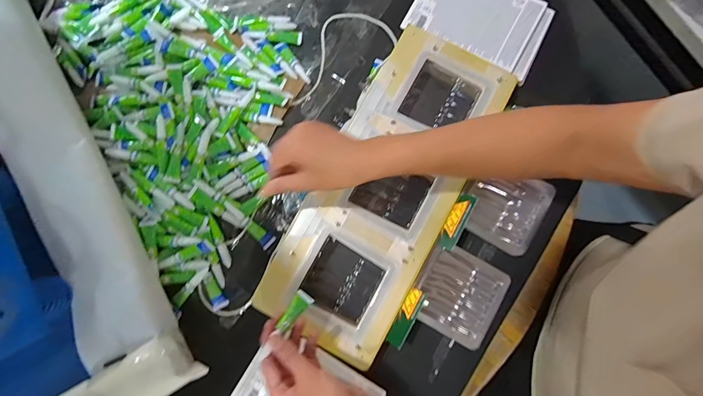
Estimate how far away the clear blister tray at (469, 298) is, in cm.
47.0
